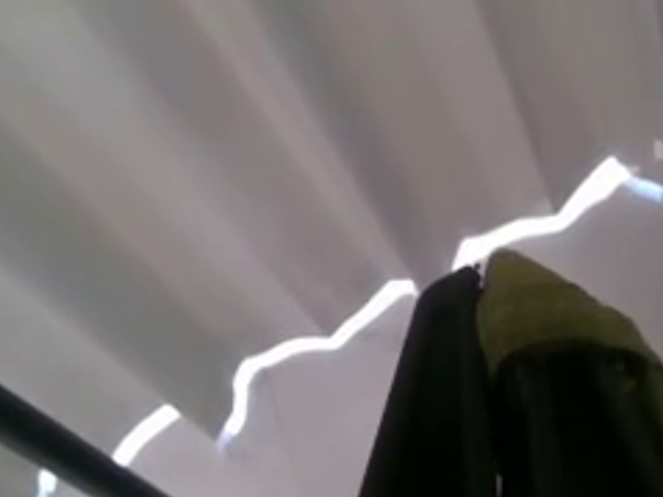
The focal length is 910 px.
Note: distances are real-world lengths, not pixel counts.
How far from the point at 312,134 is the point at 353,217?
178 millimetres

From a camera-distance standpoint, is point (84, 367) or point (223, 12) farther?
point (84, 367)

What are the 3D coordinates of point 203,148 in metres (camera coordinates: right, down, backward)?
(-0.154, -0.122, -1.147)

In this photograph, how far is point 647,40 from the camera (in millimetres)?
1162

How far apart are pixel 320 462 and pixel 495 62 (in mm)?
639

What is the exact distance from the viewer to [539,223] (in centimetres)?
143.0

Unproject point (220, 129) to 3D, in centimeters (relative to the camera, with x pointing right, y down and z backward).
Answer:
(-13.2, -14.4, -113.6)

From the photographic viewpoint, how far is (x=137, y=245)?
1.236 metres

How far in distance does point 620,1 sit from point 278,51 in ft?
1.430

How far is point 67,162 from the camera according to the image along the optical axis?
110.9 cm

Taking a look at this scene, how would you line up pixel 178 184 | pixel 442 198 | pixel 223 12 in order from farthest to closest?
1. pixel 442 198
2. pixel 178 184
3. pixel 223 12

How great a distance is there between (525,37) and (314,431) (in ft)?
2.179

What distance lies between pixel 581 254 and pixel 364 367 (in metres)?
0.384

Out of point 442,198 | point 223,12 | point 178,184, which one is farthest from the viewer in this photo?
point 442,198

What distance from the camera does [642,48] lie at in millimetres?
1176

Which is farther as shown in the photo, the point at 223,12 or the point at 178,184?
the point at 178,184

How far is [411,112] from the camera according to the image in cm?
121.1

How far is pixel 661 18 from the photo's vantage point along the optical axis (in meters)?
1.143

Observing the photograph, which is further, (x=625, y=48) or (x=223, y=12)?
(x=625, y=48)

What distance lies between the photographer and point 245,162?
118.6cm

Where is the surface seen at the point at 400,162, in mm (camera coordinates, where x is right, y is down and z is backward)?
(100, -118, -1268)

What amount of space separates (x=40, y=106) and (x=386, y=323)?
2.116 feet

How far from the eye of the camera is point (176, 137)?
1.125 m
